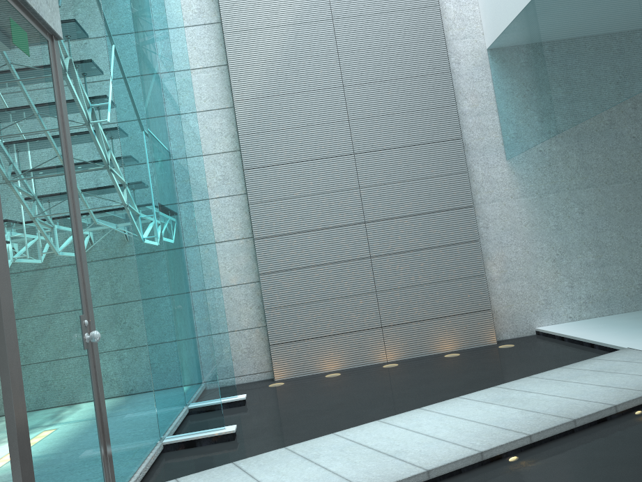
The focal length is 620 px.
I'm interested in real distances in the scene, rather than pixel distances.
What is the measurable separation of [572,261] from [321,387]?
8.89ft

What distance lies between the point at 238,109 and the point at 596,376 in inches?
141

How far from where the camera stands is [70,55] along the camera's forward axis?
2.95 meters

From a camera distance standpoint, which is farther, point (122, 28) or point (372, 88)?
point (372, 88)

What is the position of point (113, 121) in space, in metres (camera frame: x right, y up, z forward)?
(-1.22, 0.70, 3.60)

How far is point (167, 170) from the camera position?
3.70m

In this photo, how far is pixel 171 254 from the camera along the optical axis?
145 inches

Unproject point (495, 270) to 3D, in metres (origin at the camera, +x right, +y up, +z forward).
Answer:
(1.61, -0.28, 5.72)

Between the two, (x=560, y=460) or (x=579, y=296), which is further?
(x=579, y=296)

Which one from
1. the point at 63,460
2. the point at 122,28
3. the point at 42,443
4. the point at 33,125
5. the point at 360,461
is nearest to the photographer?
the point at 42,443

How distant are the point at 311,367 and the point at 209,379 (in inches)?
72.7

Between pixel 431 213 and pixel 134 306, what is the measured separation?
116 inches

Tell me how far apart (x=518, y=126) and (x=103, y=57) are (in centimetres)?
349

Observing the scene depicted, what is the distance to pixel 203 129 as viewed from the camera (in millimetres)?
5621

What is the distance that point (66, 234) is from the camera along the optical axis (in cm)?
254

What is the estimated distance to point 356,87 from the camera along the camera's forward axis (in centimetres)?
554

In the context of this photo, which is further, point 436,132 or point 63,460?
point 436,132

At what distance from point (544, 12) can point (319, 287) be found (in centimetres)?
283

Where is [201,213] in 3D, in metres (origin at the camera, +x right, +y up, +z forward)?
(-0.90, 0.20, 4.63)

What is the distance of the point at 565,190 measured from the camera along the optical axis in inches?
228

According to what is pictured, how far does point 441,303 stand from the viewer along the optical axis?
18.0ft

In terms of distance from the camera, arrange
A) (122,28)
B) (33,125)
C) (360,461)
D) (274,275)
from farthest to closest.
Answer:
(274,275), (122,28), (360,461), (33,125)

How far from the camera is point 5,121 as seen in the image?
2095 mm
